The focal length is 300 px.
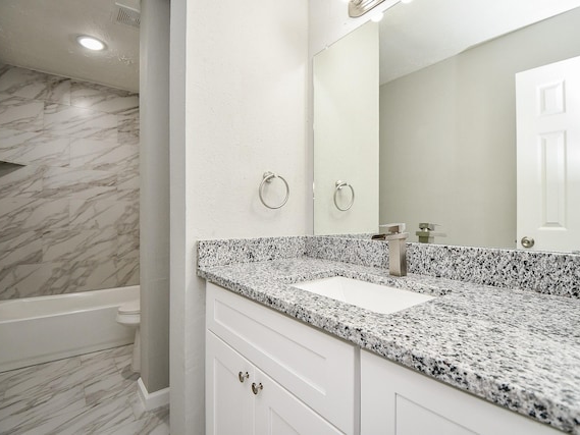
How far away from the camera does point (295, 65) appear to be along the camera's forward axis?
5.17 feet

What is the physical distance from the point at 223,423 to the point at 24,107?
10.9ft

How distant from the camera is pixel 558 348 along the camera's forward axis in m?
0.47

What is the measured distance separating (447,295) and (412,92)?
83cm

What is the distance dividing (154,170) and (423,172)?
4.61 feet

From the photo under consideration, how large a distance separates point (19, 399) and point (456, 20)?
9.73 ft

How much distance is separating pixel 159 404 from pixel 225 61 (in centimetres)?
189

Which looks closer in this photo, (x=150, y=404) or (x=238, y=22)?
(x=238, y=22)

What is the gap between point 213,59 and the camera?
4.23ft

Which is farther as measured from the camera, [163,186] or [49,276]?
[49,276]

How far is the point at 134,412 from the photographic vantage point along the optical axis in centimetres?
172

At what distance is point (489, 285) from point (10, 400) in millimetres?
2614

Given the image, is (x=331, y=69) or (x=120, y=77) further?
(x=120, y=77)

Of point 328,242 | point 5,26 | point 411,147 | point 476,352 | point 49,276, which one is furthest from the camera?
point 49,276

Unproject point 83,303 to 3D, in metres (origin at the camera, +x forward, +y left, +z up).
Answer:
(2.95, 2.00, -0.83)

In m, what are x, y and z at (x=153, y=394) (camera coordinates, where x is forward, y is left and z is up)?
(1.75, 0.79, -1.03)

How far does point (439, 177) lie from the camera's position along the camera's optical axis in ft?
3.70

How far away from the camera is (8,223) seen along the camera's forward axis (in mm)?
2773

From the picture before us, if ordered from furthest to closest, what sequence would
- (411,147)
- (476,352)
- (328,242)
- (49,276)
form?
1. (49,276)
2. (328,242)
3. (411,147)
4. (476,352)

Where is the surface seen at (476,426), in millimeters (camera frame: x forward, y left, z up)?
(416, -263, -294)

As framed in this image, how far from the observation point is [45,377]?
6.91 ft

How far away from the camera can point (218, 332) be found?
1120mm

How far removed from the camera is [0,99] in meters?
2.72
